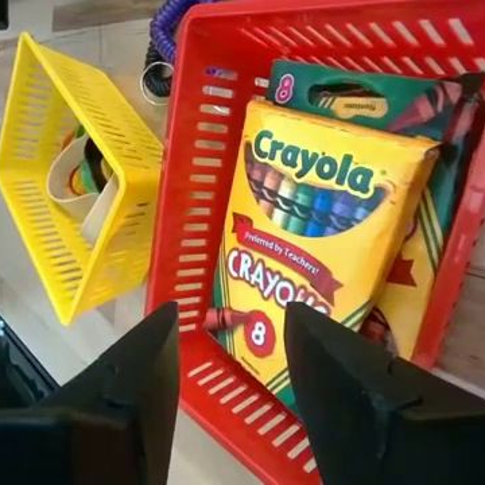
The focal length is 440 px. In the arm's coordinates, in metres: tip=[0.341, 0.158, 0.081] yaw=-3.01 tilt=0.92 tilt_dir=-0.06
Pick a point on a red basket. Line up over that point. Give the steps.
Red basket: pixel (204, 243)
Spot straight below the gripper: (345, 284)
Error right in the picture ~ -0.074 m
Error up in the picture ~ 0.001 m
Picture right, in the arm's axes = (cos(yaw), sin(yaw)) = (cos(-3.01), sin(-3.01)) = (-0.991, -0.131)
Picture up, in the arm's axes = (-sin(yaw), cos(yaw)) = (0.131, -0.991)
Move = error right * picture right + error up * picture up = -0.074 * (-0.991, -0.131) + 0.001 * (0.131, -0.991) = (0.073, 0.009) m
Goal = tip + move = (0.341, 0.158) + (0.073, 0.009) = (0.414, 0.167) m
Distance to move = sqrt(0.073**2 + 0.009**2) = 0.074 m
Lined up to begin with (within 0.02 m)? 0.074 >= 0.02, so no
